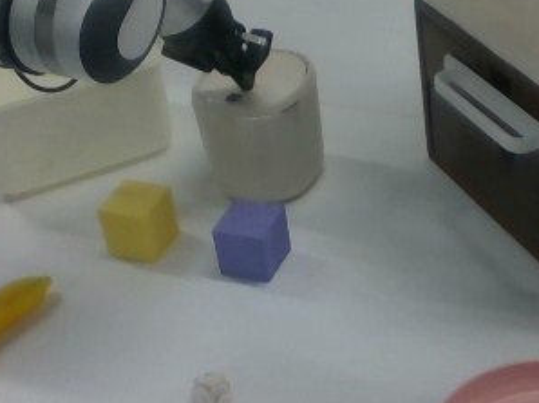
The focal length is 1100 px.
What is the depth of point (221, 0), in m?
1.080
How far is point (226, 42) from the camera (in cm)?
111.3
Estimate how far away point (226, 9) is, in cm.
109.0
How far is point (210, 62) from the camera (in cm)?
115.1
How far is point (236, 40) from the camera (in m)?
1.107
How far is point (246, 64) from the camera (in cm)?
115.8
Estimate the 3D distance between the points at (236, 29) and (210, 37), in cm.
3.8
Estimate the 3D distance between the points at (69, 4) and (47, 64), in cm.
6.1
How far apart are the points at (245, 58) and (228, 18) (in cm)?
8.4
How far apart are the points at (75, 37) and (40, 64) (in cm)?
5.6
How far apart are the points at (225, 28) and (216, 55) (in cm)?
4.6
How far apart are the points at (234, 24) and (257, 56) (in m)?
0.046
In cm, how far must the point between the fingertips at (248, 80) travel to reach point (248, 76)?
2.7
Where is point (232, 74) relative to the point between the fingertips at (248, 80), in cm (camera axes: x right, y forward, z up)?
-1.6, -3.4, 0.3
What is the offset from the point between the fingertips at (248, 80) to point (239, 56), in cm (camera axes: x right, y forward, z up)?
-0.7, -4.6, 2.2
